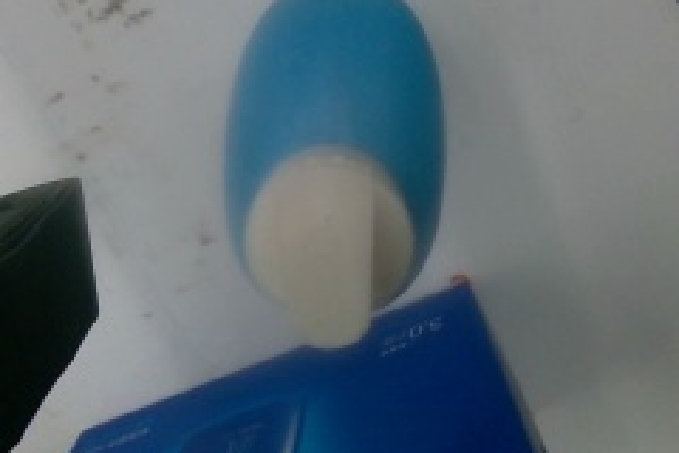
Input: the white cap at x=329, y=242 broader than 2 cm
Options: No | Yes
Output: Yes
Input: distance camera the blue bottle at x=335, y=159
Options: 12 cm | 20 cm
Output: 12 cm
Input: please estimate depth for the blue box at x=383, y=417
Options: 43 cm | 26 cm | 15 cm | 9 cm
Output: 26 cm
